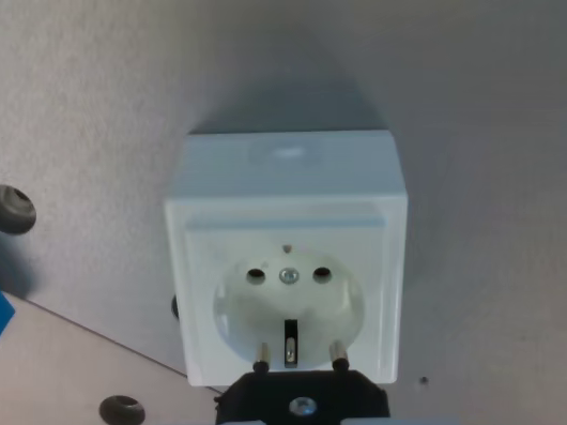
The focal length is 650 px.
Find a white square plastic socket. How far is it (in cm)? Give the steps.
Position in the image: (287, 222)
Edges: (172, 259), (403, 256)
Apparent span = √((403 − 172)² + (259 − 256)²) = 231 px
Physical span ≈ 5.9 cm
Depth = focal length × physical span / apparent span = 650 × 5.9 / 231 = 16.6 cm
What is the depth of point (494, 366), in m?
0.241
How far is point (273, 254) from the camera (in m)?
0.165
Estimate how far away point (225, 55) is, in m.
0.187
